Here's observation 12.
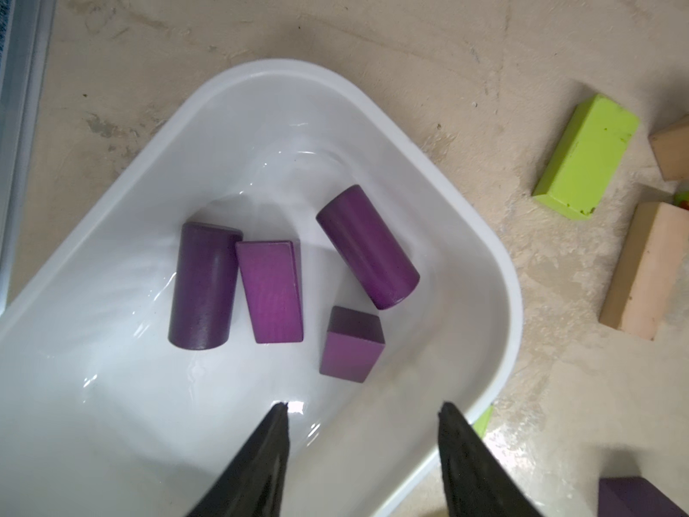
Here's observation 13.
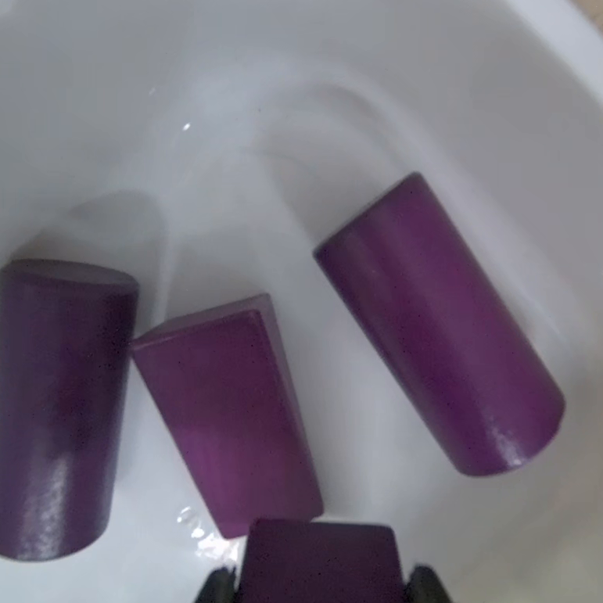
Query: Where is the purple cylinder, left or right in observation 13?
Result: right
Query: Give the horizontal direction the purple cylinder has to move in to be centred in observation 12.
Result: right
